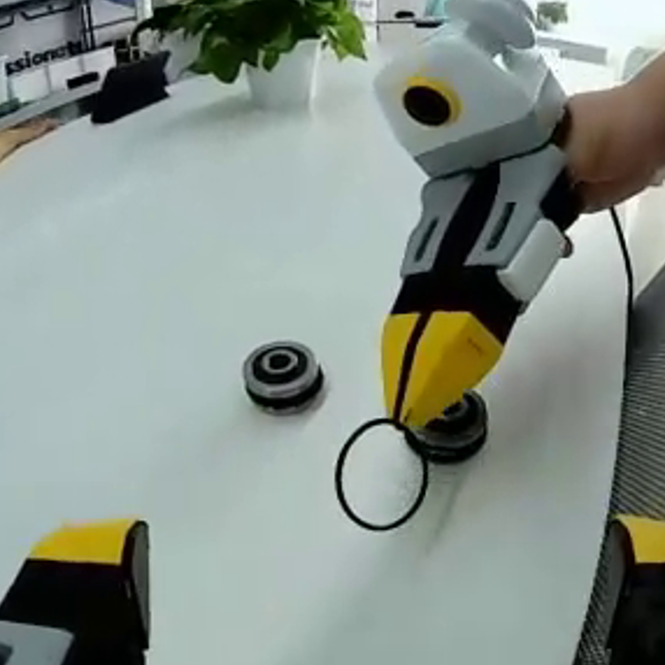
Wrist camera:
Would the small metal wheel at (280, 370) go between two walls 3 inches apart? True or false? true
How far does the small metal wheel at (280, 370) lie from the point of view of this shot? The small metal wheel at (280, 370) sits about 10.1 inches away.
